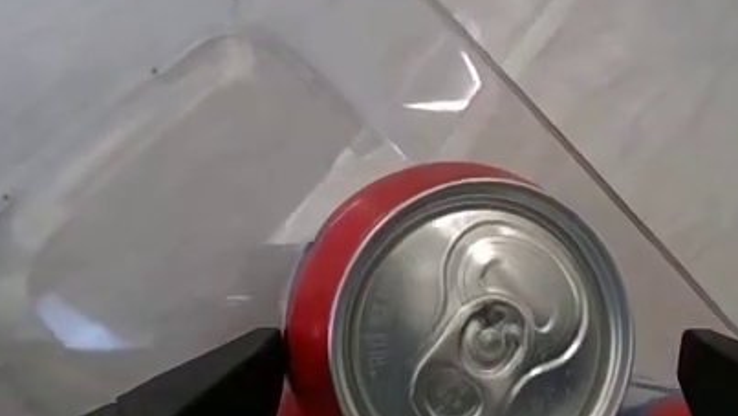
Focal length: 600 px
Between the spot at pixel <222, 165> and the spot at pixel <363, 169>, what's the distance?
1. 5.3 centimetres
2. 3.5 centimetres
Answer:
1
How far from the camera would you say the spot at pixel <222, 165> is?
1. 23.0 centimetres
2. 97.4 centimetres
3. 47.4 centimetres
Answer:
1
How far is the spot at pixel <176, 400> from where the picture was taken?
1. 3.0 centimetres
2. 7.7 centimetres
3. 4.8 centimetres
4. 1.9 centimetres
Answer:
2
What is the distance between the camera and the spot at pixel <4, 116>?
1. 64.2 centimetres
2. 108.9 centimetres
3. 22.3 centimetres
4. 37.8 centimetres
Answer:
3
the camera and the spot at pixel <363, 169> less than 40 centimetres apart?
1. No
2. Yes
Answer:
2
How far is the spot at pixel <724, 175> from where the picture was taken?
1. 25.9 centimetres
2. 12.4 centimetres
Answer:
1
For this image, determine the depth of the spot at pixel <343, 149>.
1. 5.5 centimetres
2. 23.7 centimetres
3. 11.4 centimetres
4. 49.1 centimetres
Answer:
2
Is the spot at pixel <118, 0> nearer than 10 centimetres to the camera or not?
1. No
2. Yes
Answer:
1
